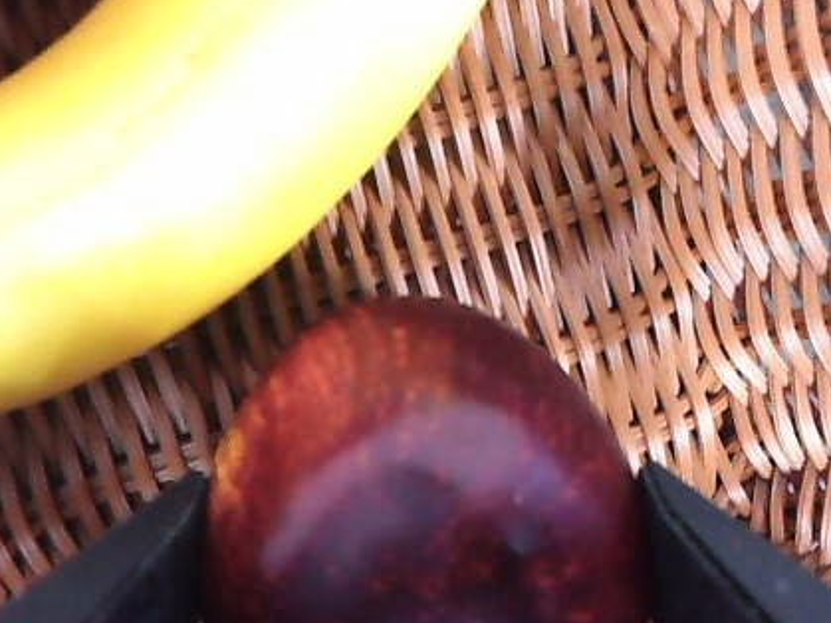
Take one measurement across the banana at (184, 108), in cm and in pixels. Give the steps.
Physical size ~ 4.0 cm
Edges: (96, 7), (298, 237)
Size in pixels = sqrt((298 - 96)**2 + (237 - 7)**2) = 306 px
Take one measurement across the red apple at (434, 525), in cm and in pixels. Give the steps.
Physical size ~ 5.1 cm
Edges: (207, 525), (641, 525)
Size in pixels = 641 - 207 = 434 px
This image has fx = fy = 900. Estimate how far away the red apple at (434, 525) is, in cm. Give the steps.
Depth = focal length * physical size / size in pixels = 900 * 5.1 / 434 = 10.6 cm
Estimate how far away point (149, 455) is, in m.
0.154
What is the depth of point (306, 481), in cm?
10.0
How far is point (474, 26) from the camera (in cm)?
16.0
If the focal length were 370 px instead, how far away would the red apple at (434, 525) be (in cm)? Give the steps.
Depth = focal length * physical size / size in pixels = 370 * 5.1 / 434 = 4.3 cm
